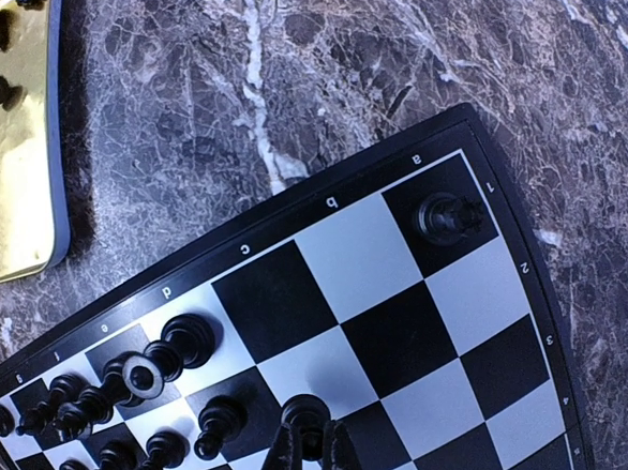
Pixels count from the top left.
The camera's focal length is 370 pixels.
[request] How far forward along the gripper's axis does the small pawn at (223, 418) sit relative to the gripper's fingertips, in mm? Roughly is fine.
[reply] ~17 mm
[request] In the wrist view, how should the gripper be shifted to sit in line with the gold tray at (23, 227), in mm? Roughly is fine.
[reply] Left 135 mm and up 39 mm
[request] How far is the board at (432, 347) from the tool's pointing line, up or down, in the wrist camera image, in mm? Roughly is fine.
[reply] Up 7 mm
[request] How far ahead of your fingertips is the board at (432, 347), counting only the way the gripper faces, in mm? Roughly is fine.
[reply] ~31 mm
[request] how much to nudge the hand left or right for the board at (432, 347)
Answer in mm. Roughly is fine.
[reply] Right 42 mm
